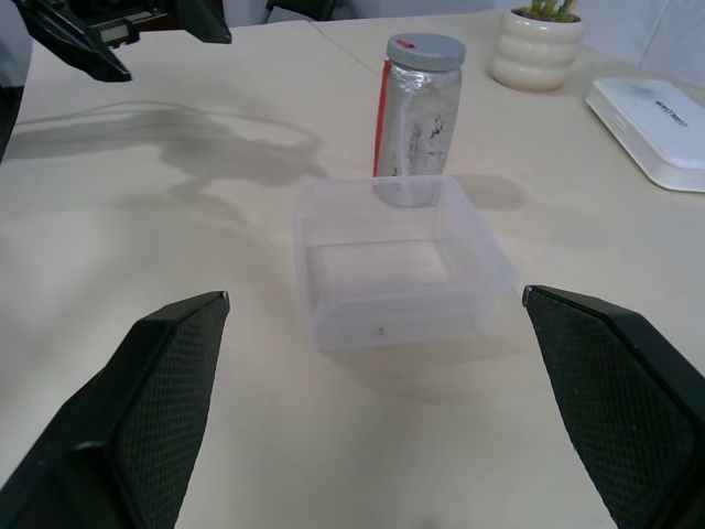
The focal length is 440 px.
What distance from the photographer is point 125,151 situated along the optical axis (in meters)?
0.342

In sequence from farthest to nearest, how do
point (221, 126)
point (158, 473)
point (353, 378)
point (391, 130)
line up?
point (221, 126), point (391, 130), point (353, 378), point (158, 473)

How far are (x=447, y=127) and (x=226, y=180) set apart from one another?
0.162 m

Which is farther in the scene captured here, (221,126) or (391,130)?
(221,126)

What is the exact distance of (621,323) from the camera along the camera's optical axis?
0.072 meters

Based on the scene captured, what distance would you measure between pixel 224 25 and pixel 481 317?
235 millimetres

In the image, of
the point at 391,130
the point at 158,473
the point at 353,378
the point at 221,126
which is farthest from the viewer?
the point at 221,126

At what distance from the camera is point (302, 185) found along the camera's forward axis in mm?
319

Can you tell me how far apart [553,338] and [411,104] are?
20.9 centimetres

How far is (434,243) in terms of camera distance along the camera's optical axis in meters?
0.276

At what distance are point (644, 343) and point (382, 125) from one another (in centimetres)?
24.5

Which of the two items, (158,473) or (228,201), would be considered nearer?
(158,473)

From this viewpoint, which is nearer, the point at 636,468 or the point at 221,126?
the point at 636,468

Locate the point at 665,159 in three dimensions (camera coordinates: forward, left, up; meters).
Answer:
(0.345, -0.259, 0.085)

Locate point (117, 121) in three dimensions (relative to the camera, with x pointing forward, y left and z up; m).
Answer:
(0.378, 0.200, 0.125)

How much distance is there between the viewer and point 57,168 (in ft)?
1.055

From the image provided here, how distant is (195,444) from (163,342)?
2.3 centimetres

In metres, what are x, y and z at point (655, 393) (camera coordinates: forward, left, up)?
(0.061, -0.044, -0.018)

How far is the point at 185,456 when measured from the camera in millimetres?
74

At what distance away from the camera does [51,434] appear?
2.21 inches

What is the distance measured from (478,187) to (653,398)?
0.285 meters

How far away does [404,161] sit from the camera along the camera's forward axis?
29.3 centimetres

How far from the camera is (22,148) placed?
33.9 cm
